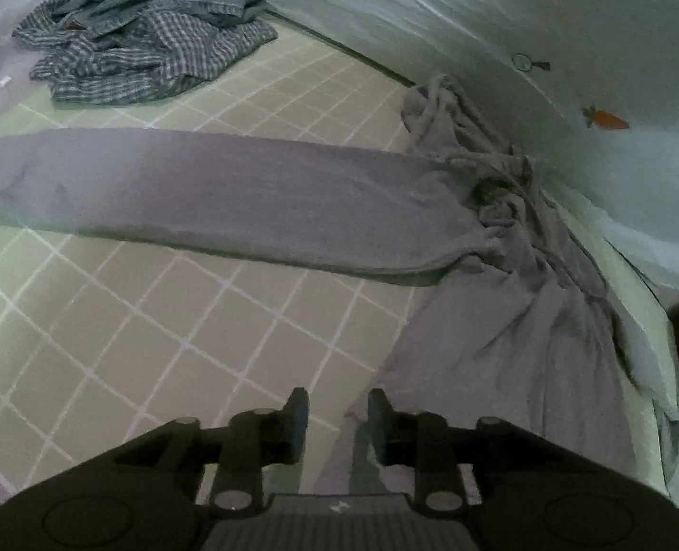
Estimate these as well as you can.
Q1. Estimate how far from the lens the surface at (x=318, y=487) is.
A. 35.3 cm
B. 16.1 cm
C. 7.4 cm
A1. B. 16.1 cm

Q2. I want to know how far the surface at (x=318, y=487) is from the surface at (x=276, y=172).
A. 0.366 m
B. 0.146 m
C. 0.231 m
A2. C. 0.231 m

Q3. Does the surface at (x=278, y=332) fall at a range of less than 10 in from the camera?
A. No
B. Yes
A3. B. Yes

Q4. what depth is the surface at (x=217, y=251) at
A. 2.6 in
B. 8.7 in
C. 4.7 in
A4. B. 8.7 in

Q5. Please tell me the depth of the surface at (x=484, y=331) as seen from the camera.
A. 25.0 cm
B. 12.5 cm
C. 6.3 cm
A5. A. 25.0 cm

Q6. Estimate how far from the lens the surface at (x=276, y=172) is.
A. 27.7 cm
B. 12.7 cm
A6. A. 27.7 cm

